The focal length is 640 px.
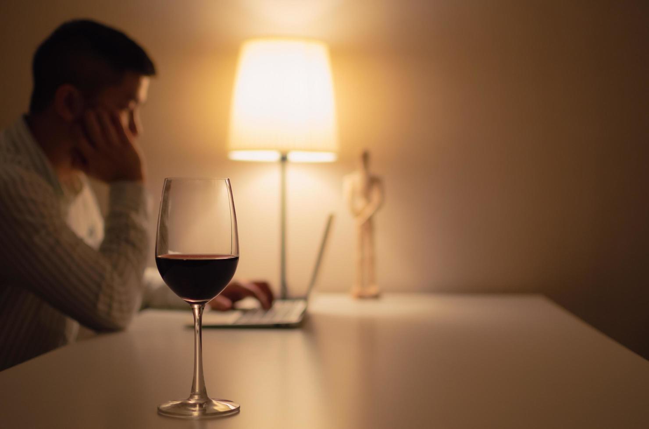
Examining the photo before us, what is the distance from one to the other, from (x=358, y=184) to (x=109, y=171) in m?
0.60

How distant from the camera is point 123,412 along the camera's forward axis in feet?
2.12

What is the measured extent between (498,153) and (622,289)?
510mm

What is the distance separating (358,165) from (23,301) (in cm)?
92

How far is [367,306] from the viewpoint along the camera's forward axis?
4.88 feet

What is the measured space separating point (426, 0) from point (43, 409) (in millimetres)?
1470

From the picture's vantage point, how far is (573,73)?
174 centimetres

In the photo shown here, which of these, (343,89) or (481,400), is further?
(343,89)

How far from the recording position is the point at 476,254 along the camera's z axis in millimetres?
1775

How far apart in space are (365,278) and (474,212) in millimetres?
362

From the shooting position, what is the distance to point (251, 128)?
5.05ft

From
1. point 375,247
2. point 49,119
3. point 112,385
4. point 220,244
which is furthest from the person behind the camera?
point 375,247

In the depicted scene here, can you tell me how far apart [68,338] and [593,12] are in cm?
156

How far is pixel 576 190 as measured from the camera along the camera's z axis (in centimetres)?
175

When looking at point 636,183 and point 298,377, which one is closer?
point 298,377

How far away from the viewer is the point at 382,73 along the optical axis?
178cm

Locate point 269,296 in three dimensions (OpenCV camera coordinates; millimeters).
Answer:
(-125, 185, 1447)

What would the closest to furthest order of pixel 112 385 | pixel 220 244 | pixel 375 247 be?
1. pixel 220 244
2. pixel 112 385
3. pixel 375 247

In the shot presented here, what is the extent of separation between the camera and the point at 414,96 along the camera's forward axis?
1773 mm

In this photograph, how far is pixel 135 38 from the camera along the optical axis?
1802mm

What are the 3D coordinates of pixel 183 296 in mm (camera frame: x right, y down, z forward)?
(-142, 83, 641)

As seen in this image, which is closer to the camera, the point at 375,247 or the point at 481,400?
the point at 481,400

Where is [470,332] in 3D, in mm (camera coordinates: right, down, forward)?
(259, 211, 1136)
